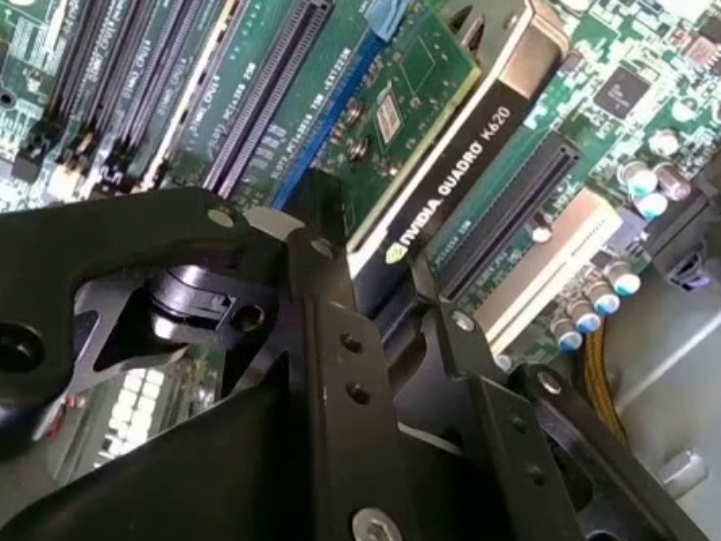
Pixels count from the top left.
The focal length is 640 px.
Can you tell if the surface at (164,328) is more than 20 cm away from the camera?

No

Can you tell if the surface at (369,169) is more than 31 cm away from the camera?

No

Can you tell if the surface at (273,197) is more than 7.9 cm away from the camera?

Yes

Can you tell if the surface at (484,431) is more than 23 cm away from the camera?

No

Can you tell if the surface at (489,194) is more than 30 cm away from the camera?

No

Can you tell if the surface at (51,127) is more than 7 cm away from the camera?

Yes

